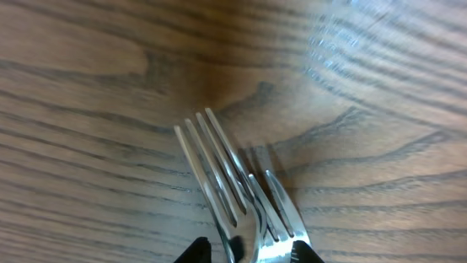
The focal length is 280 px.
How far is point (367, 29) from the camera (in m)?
0.078
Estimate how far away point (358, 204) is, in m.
0.104
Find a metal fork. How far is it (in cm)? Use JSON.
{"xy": [223, 184], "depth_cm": 10.0}
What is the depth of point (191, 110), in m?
0.089
